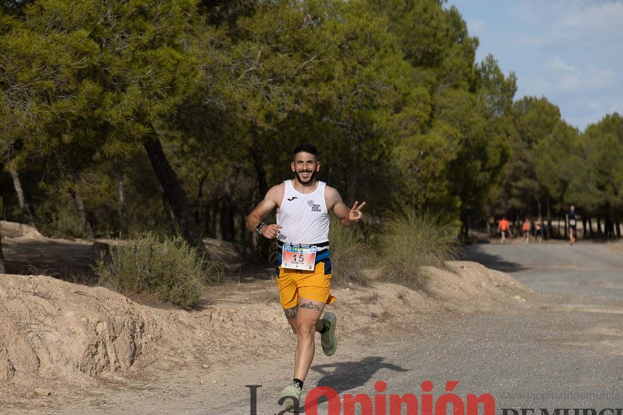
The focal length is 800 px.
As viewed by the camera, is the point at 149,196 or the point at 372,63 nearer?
the point at 372,63

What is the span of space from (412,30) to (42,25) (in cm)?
1973

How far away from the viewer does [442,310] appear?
13718 mm

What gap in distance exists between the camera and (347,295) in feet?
40.8

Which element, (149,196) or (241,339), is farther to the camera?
(149,196)

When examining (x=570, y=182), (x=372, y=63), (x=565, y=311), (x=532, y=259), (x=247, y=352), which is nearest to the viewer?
(x=247, y=352)

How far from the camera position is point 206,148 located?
15266mm

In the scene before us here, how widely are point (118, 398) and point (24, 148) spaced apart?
5.56 meters

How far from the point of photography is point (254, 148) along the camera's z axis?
17.9 metres

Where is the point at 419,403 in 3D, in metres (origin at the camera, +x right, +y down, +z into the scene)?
(0.86, 1.56, 6.34)

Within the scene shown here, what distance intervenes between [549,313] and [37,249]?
36.2 feet

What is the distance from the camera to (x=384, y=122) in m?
20.3

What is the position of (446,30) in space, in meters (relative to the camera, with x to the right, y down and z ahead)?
(5.02, -6.59, 29.81)

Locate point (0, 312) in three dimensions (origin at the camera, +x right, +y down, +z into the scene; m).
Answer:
(-2.86, 0.97, 7.30)

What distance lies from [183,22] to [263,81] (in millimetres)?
3019

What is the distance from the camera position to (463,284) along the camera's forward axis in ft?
53.5

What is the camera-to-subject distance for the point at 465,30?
107 feet

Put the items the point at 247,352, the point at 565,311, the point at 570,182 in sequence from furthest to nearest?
the point at 570,182
the point at 565,311
the point at 247,352

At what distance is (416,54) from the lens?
29.2 meters

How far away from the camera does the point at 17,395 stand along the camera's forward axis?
21.1 ft

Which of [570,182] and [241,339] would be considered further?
[570,182]

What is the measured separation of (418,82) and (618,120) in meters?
34.6

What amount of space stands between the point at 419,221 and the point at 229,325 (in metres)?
7.55
